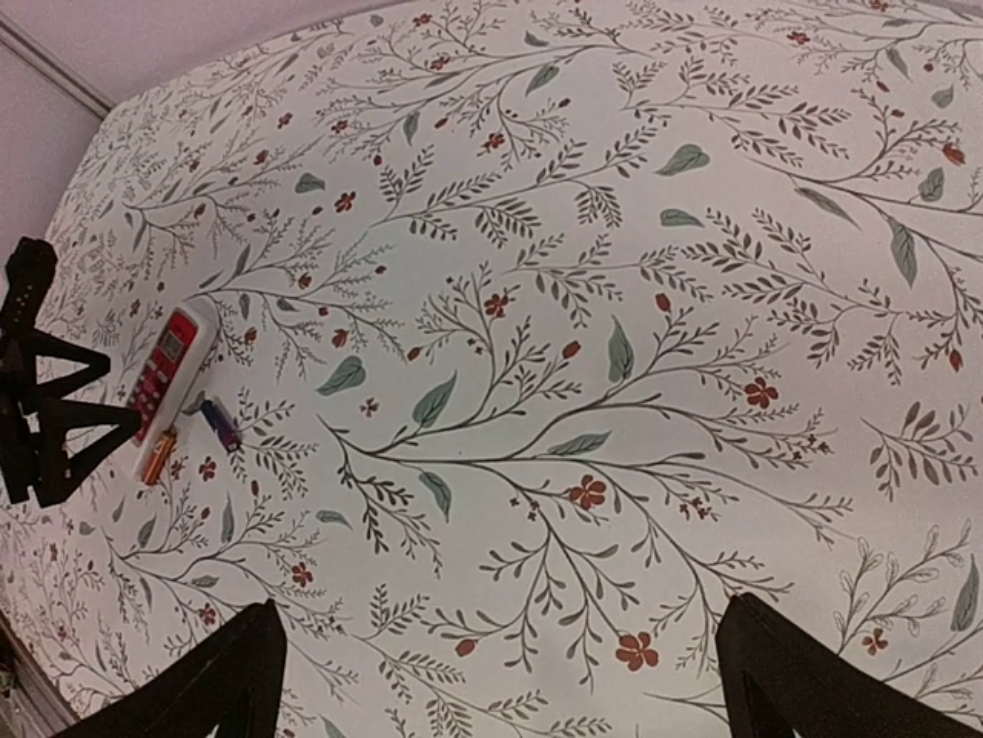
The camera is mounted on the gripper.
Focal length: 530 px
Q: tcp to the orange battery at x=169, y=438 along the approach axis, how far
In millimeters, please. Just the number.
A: 209
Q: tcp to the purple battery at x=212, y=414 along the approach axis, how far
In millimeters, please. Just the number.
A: 205
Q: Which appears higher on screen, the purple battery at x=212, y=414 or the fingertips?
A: the purple battery at x=212, y=414
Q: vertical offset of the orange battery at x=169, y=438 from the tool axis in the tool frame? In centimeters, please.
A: down: 9.4
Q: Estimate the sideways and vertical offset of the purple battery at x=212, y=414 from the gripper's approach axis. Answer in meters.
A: left: 0.183, down: 0.070
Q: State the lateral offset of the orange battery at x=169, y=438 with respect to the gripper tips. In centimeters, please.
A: left: 23.0
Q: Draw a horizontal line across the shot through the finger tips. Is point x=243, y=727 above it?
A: no
